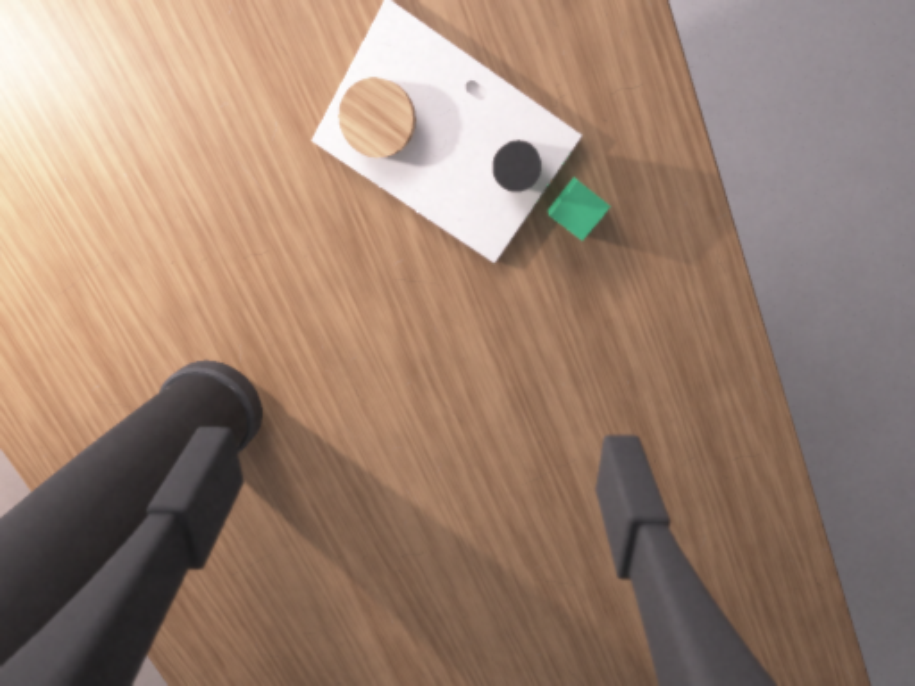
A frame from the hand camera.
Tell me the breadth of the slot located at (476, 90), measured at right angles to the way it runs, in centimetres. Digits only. 0.9
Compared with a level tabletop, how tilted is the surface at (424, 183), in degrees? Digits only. 0
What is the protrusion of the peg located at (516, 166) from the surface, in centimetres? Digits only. 4.1
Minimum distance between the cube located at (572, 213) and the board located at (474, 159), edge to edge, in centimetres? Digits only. 1.1
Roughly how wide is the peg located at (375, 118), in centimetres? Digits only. 5.4
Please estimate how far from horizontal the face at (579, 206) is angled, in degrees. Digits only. 0
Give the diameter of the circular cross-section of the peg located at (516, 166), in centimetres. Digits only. 3.3
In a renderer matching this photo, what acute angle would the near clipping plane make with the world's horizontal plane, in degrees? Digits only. 20
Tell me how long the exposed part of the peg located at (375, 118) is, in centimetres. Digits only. 1.5
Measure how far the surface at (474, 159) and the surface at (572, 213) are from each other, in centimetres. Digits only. 8.3
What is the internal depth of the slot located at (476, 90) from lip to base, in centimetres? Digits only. 0.4
